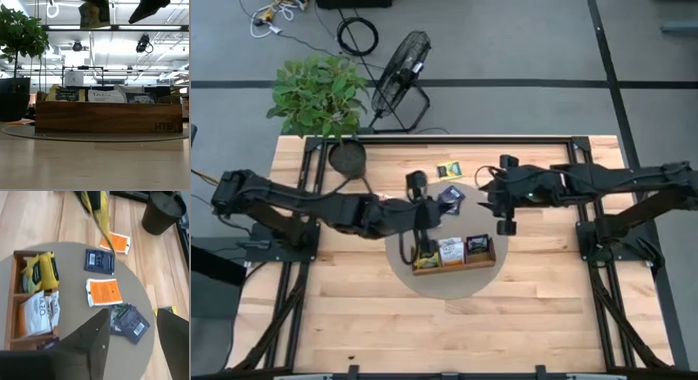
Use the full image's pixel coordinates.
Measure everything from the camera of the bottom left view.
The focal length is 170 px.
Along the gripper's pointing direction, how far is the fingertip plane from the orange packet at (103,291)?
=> About 0.274 m
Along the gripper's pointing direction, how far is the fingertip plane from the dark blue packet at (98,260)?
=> About 0.331 m
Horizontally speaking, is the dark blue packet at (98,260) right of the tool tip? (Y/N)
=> N
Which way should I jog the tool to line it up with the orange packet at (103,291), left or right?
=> Left
